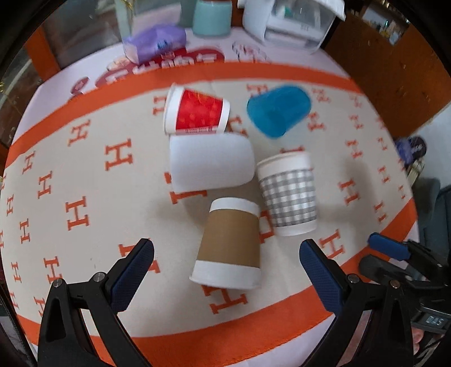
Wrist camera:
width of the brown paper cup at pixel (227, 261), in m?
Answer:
approximately 0.056 m
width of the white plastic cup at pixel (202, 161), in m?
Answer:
approximately 0.062 m
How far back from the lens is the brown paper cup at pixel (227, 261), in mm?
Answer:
approximately 137 mm
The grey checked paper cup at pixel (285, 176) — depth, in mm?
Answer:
approximately 173 mm
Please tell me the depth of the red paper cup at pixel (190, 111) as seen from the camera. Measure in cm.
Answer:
approximately 18.9 cm
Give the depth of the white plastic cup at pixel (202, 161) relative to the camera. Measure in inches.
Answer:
approximately 6.9 in
